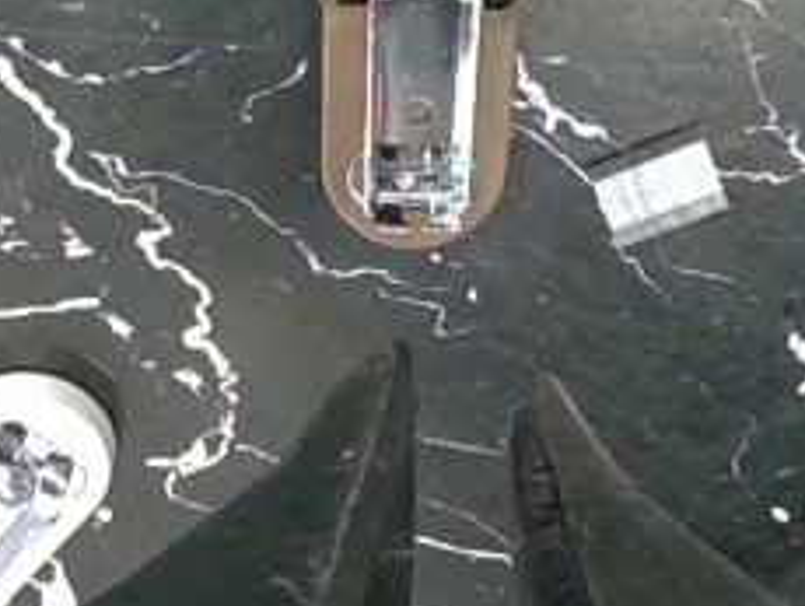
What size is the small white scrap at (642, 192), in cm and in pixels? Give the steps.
Actual size: about 1.9 cm
Endpoints: (600, 209), (715, 166)
Size in pixels = sqrt((715 - 600)^2 + (209 - 166)^2) = 123 px
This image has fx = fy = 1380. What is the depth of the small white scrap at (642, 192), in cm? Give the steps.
Distance = focal length * actual size / size in pixels = 1380 * 1.9 / 123 = 21.3 cm
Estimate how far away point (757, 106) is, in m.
0.212
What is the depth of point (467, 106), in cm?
20.0
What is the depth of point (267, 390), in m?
0.228
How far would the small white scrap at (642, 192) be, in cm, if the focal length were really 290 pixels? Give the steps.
Distance = focal length * actual size / size in pixels = 290 * 1.9 / 123 = 4.5 cm
